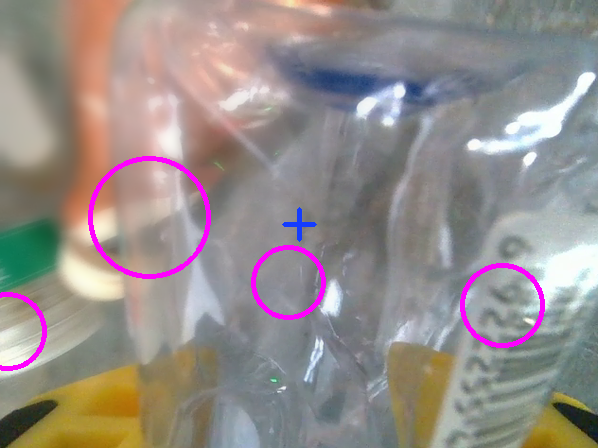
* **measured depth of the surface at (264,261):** 14.4 centimetres.
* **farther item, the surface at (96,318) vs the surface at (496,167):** The surface at (96,318).
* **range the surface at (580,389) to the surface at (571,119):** 9.1 centimetres.
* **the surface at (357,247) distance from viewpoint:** 13.3 centimetres.
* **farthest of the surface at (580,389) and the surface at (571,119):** The surface at (580,389).
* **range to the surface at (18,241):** 12.6 centimetres.
